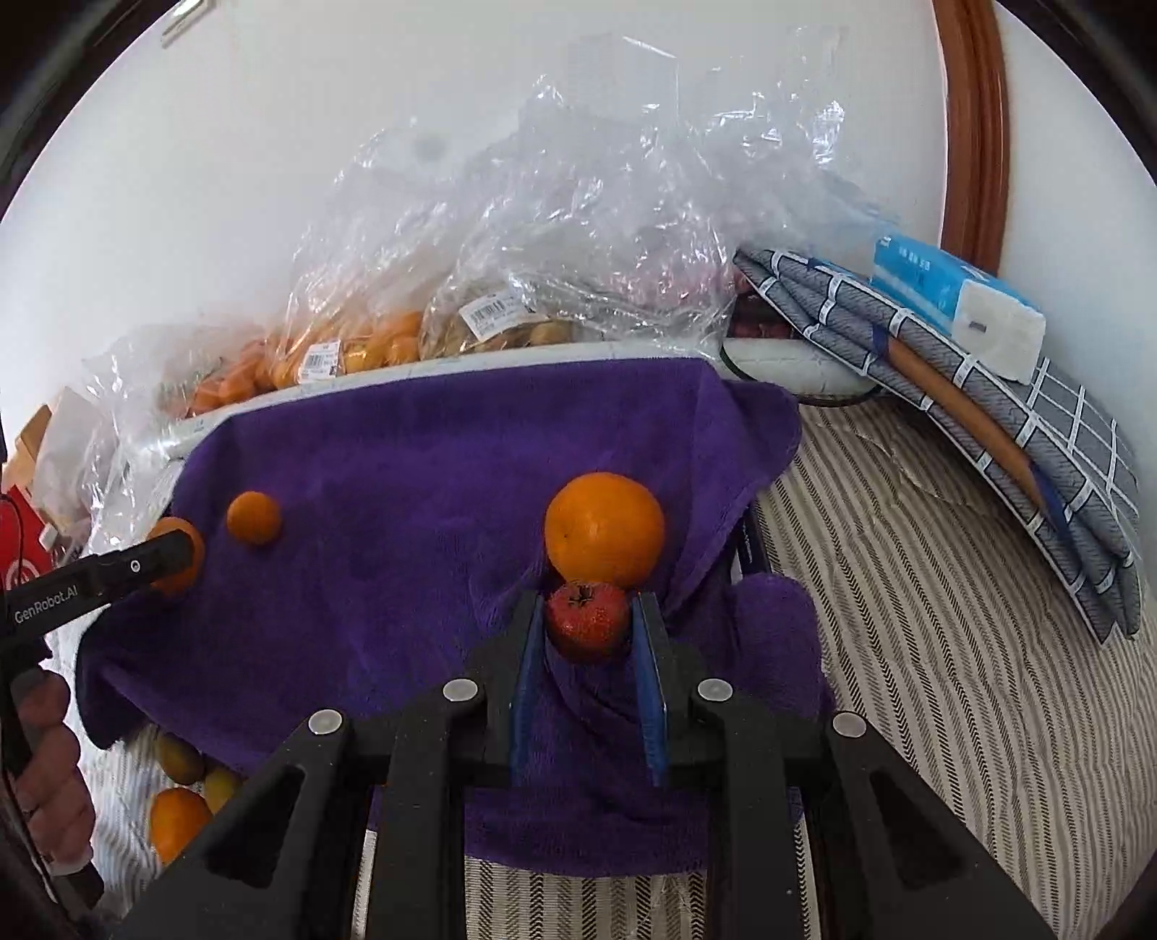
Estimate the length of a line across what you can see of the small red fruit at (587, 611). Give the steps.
Real size ≈ 2.1 cm
Edges: (587, 583), (587, 663)
Size in pixels = 663 - 583 = 80 px
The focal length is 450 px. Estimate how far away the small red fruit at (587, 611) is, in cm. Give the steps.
Distance = focal length * real size / size in pixels = 450 * 2.1 / 80 = 11.8 cm
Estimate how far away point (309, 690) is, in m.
0.138
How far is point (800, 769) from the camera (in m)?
0.060
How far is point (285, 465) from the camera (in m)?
0.236
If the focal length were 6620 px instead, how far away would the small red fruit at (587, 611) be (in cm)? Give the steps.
Distance = focal length * real size / size in pixels = 6620 * 2.1 / 80 = 173.8 cm
